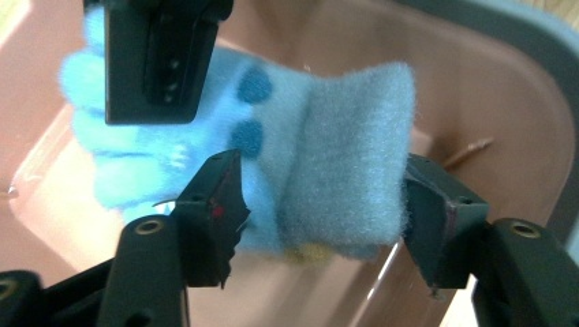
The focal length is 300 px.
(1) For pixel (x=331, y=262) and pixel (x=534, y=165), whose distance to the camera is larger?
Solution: pixel (x=331, y=262)
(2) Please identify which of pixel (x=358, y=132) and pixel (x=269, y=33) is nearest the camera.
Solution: pixel (x=358, y=132)
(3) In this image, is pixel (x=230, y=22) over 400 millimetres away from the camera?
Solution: no
